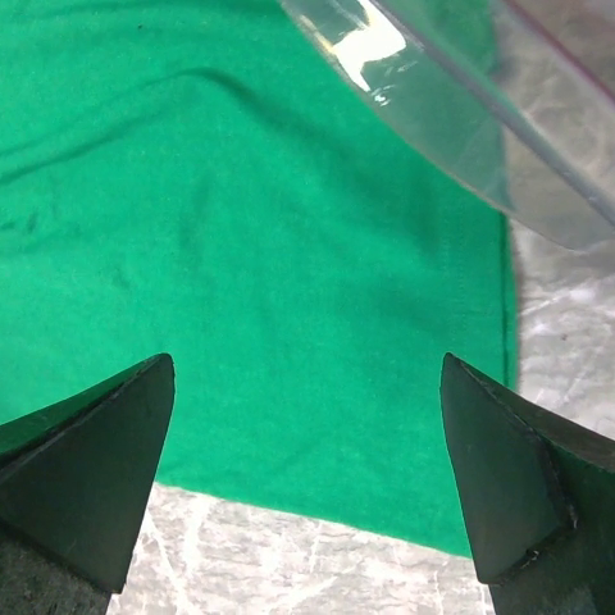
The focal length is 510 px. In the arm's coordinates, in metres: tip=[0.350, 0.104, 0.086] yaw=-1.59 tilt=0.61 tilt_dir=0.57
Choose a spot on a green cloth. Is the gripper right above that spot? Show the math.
Green cloth: pixel (199, 218)
Where the gripper would land: (374, 289)
Offset right in the picture ≈ -0.082 m
Offset up in the picture ≈ 0.024 m
Picture right, in the arm's axes = (cos(yaw), sin(yaw)) = (cos(-1.59), sin(-1.59)) = (-0.019, -1.000)
Picture up, in the arm's axes = (-sin(yaw), cos(yaw)) = (1.000, -0.019)
Move = offset right × picture right + offset up × picture up = -0.082 × (-0.019, -1.000) + 0.024 × (1.000, -0.019) = (0.026, 0.082) m
Target = tip + move = (0.350, 0.104) + (0.026, 0.082) = (0.376, 0.186) m
Distance to move = √(0.026² + 0.082²) = 0.086 m
Lined up (within 0.02 m)? 0.086 ≥ 0.02, so no
